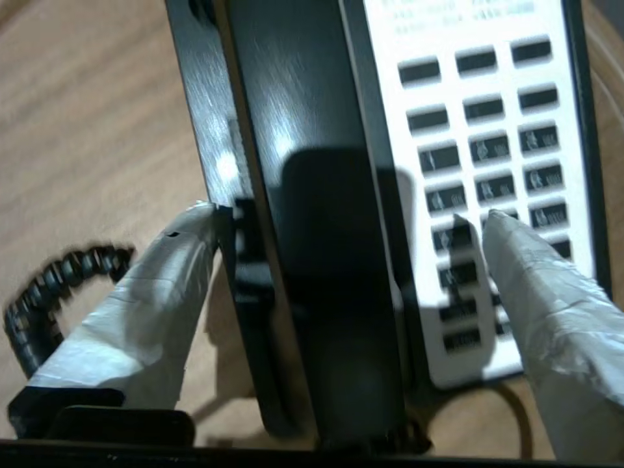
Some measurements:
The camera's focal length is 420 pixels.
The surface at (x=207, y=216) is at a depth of 10 centimeters.
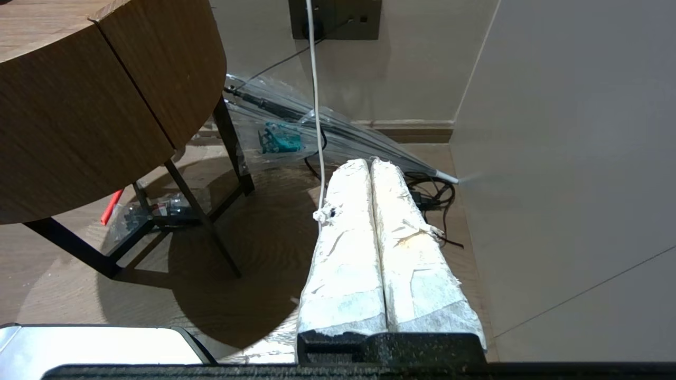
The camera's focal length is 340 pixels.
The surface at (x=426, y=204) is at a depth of 86 centimeters.
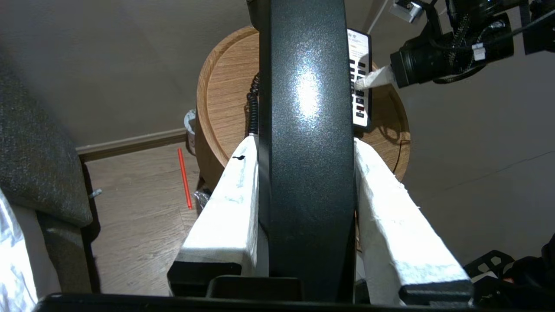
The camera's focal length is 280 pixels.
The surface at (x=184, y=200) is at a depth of 101 centimeters.
